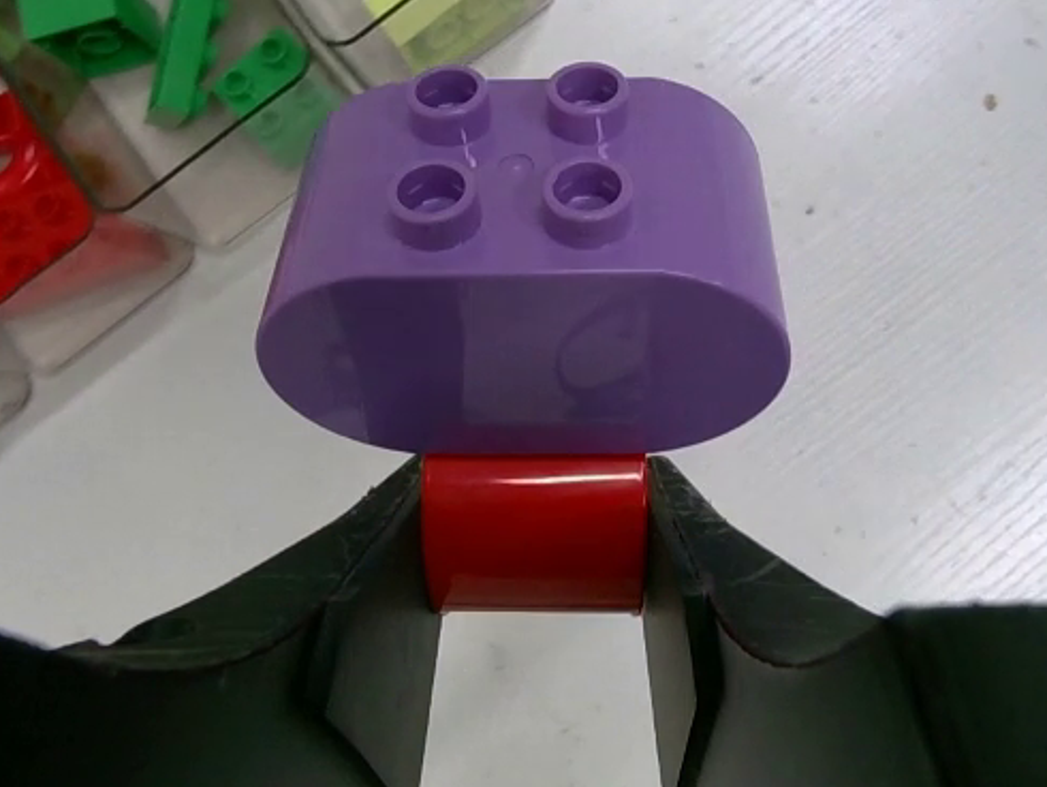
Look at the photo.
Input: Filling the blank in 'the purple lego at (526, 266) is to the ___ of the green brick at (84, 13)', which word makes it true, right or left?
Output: Right.
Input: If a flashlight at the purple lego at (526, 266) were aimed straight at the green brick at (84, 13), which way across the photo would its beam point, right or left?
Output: Left.
